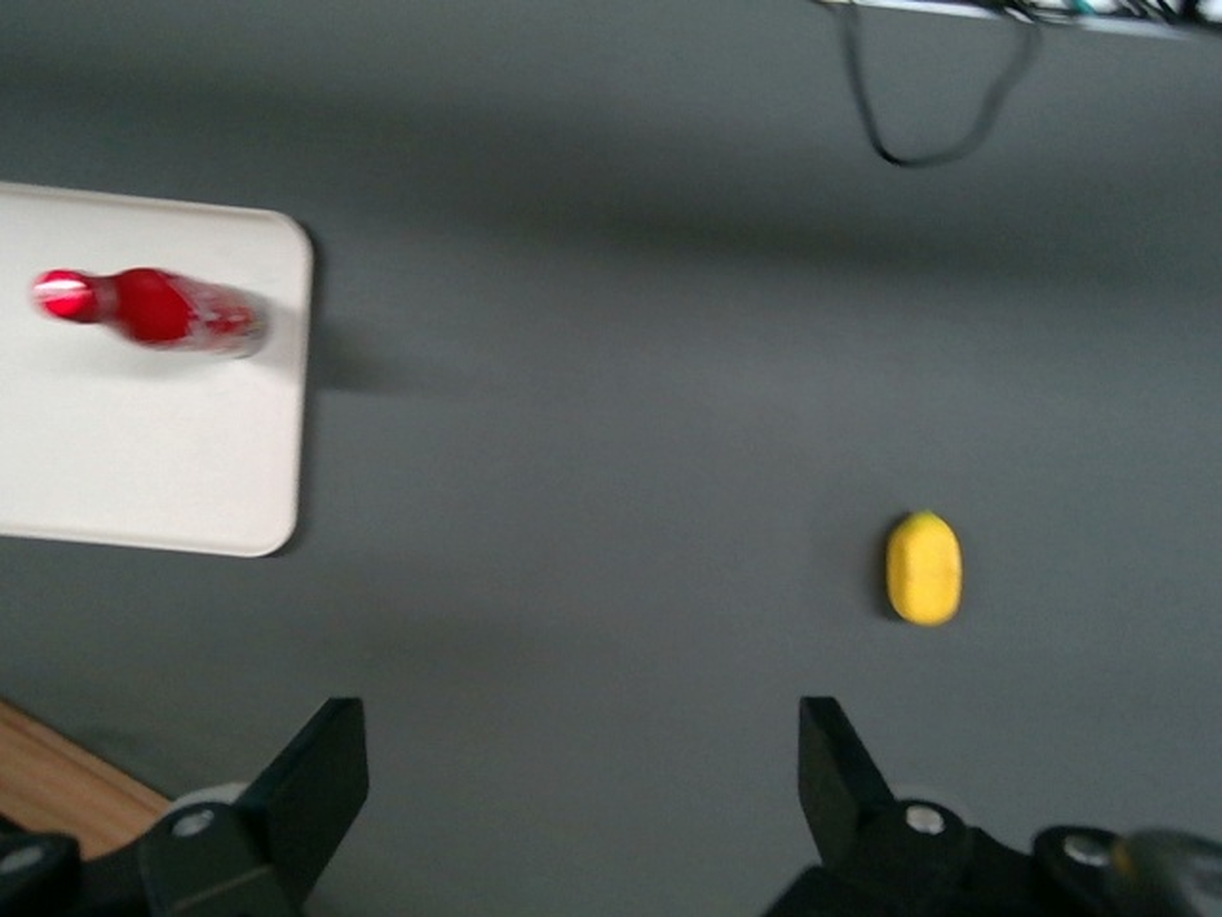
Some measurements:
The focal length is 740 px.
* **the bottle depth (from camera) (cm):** 44.2
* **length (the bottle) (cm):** 15.8
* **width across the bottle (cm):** 4.6
